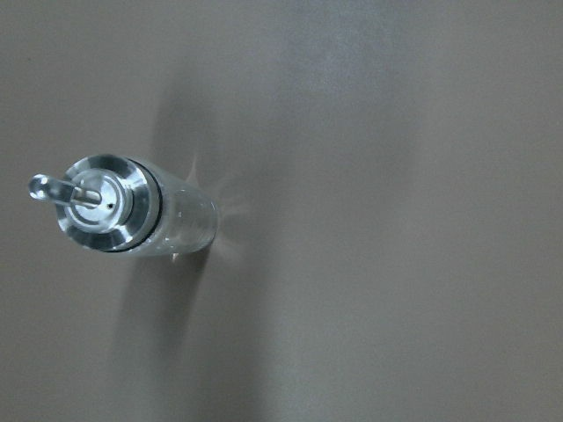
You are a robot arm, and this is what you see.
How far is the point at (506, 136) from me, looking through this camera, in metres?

0.374 metres.

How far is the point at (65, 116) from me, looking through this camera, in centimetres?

38.1 centimetres.

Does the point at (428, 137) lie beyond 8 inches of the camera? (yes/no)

Yes.

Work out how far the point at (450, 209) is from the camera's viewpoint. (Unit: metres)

0.372 metres.

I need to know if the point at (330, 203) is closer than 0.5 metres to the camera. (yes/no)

Yes.

